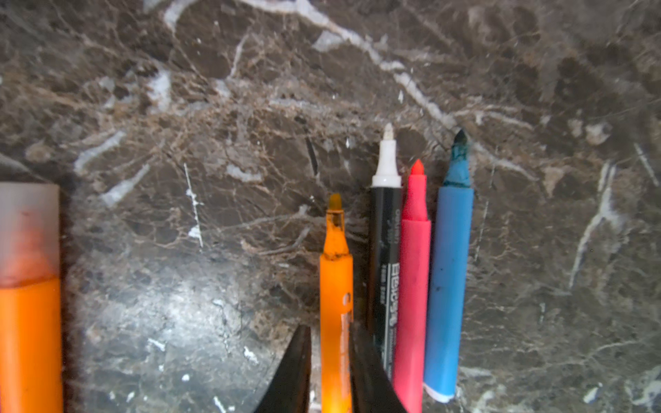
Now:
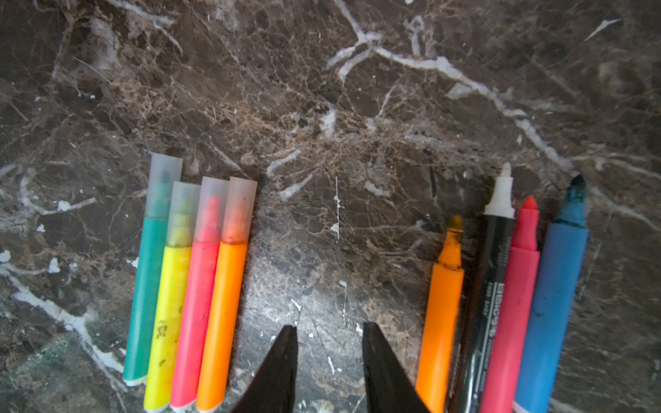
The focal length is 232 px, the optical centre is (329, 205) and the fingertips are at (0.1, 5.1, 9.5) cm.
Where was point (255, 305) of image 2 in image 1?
[94, 360]
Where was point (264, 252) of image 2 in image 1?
[93, 284]
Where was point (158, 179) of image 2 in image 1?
out of view
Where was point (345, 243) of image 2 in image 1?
[212, 250]
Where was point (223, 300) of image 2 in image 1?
[20, 372]
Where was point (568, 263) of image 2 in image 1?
[459, 227]
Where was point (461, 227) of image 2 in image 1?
[340, 206]
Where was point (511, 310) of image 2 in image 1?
[409, 290]
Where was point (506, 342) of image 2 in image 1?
[408, 326]
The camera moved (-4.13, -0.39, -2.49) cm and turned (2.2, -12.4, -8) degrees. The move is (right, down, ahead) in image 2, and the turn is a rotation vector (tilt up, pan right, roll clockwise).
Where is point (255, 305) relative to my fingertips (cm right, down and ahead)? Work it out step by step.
In image 1: (94, 360)
Lens distortion: small
Without the rotation = (94, 360) rotated by (-2.2, 12.4, 8) degrees = (159, 319)
Parallax in x = 159 − 255 = -96 px
Pixels from centre = 159 − 329 = -170 px
Depth = (focal length × move right − pixels from centre × move ahead) / parallax = (232 × (-4.13) − (-170) × (-2.49)) / (-96) = (-958.16 − 423.3) / (-96) = -1381.46 / (-96) = 14.4 cm
Right of the camera ≈ -4.6 cm
Down from the camera ≈ 5.8 cm
From the fingertips = (right, down, depth) − fingertips = (-4.6, 5.8, 14.4) − (0.1, 5.1, 9.5) = (-4.7, 0.7, 4.9) cm
Between the fingers? no
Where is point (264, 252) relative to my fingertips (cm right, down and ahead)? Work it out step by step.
In image 1: (93, 284)
Lens distortion: small
Without the rotation = (93, 284) rotated by (-2.2, 12.4, 8) degrees = (169, 255)
Parallax in x = 169 − 264 = -95 px
Pixels from centre = 169 − 329 = -160 px
Depth = (focal length × move right − pixels from centre × move ahead) / parallax = (232 × (-4.13) − (-160) × (-2.49)) / (-95) = (-958.16 − 398.4) / (-95) = -1356.56 / (-95) = 14.3 cm
Right of the camera ≈ -4.0 cm
Down from the camera ≈ 2.7 cm
From the fingertips = (right, down, depth) − fingertips = (-4.0, 2.7, 14.3) − (0.1, 5.1, 9.5) = (-4.1, -2.4, 4.8) cm
Between the fingers? no
